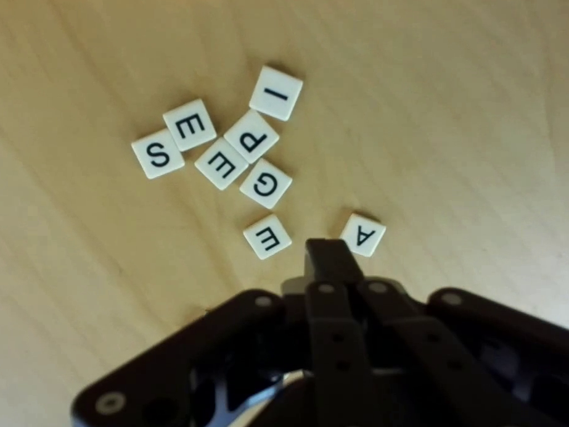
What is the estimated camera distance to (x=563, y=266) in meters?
0.255

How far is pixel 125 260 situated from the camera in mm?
224

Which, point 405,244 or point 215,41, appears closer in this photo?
point 215,41

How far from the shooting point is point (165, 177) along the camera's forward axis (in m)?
0.210

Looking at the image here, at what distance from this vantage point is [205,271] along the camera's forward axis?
232mm

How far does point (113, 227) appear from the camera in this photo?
0.217 metres

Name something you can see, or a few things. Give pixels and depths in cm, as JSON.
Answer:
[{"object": "tile", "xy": [365, 235], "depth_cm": 23.0}]

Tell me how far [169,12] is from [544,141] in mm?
182

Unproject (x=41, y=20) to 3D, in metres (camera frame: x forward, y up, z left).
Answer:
(0.180, 0.080, 0.100)

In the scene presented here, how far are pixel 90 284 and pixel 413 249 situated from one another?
16.8 cm

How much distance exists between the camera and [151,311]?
23.7cm

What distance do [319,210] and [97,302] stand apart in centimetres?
12.6

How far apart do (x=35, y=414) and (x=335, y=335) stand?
0.785ft

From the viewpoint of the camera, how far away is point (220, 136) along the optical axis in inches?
8.11

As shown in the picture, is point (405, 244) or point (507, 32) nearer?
point (507, 32)

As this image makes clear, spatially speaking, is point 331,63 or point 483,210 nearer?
point 331,63

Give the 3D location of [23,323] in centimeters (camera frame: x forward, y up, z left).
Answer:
(23.1, -5.9, 13.9)

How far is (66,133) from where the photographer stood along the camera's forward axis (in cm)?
19.8
